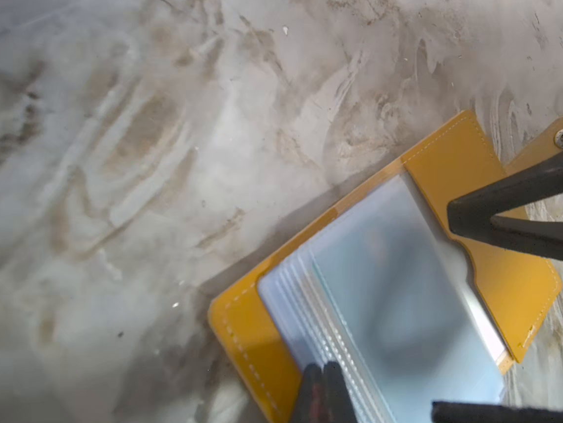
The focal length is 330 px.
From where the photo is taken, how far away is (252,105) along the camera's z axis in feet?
0.406

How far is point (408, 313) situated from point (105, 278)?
3.77 inches

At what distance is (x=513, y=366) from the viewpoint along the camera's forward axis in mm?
157

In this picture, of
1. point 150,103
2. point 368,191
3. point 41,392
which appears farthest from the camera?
point 368,191

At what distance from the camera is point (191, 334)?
9.8 centimetres

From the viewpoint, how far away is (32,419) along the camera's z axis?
8.2 centimetres

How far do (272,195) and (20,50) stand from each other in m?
0.078

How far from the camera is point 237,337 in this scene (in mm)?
95

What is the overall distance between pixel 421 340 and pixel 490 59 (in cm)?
20.8

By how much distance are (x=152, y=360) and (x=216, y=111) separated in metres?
0.073

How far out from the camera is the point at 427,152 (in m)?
0.143

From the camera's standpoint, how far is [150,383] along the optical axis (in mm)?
91

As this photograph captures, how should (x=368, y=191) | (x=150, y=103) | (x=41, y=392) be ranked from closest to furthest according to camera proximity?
(x=41, y=392) < (x=150, y=103) < (x=368, y=191)

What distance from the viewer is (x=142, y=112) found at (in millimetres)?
106

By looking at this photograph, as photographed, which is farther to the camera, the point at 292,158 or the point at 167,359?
the point at 292,158

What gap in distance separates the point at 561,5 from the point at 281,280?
1.536ft

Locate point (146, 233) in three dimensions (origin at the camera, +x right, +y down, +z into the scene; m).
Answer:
(-0.037, 0.005, 0.099)

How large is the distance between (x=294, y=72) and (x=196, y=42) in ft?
0.127

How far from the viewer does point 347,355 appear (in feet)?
0.335

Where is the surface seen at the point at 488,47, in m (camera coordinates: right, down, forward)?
(0.154, -0.114, 0.225)

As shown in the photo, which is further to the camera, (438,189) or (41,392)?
(438,189)

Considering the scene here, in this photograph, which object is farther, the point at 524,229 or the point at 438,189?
the point at 438,189

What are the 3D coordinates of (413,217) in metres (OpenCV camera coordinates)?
(0.053, 0.002, 0.128)
